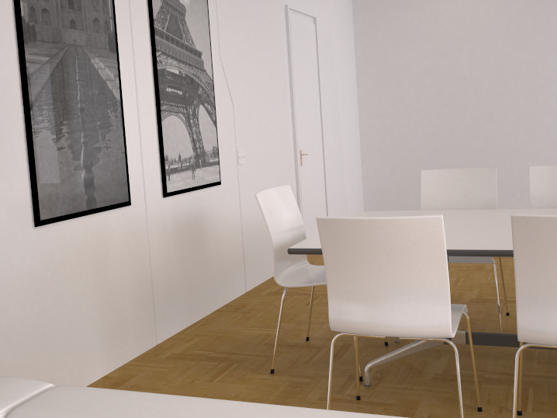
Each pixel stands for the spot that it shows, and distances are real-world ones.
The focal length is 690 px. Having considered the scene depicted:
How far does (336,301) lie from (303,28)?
4.94 metres

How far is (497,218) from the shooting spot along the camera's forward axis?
3583 millimetres

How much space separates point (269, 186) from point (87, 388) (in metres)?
4.70

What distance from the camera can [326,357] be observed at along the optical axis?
380 centimetres

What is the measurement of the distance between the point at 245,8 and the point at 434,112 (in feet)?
12.9

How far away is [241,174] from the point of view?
536 cm

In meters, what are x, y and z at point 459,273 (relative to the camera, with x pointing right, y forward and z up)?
(1.45, 5.55, -0.52)

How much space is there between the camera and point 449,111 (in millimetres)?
8612

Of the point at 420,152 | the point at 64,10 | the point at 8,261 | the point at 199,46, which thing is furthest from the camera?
the point at 420,152

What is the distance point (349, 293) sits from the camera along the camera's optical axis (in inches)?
105

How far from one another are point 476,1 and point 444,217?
17.9ft

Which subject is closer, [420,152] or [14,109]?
[14,109]

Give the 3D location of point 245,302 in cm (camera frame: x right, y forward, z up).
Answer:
(-24, 509, -69)

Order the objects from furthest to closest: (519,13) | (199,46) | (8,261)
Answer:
(519,13), (199,46), (8,261)

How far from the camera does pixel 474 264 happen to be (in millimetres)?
5854

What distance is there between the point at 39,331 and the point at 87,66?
137 centimetres

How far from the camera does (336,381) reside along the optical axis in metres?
3.44

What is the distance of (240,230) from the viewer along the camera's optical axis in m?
5.32

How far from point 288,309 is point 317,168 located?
9.45ft

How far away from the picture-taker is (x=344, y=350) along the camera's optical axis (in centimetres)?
391

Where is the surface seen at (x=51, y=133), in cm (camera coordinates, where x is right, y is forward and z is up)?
(-111, 334, 37)

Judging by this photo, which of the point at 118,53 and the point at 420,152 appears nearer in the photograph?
the point at 118,53

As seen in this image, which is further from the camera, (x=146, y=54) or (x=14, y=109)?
(x=146, y=54)
